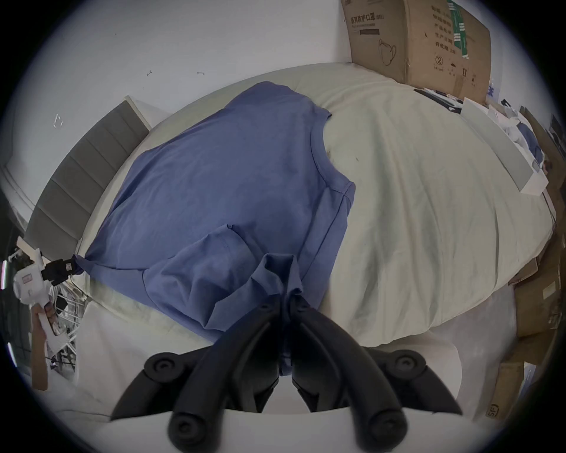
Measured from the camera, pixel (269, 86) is 33.7cm away.
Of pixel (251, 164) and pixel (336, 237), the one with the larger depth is pixel (251, 164).
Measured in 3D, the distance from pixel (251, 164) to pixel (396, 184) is 18.6cm.
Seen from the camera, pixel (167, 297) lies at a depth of 16.0cm.
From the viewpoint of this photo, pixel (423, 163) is 15.8cm away.
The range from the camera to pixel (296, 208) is 17.4cm.
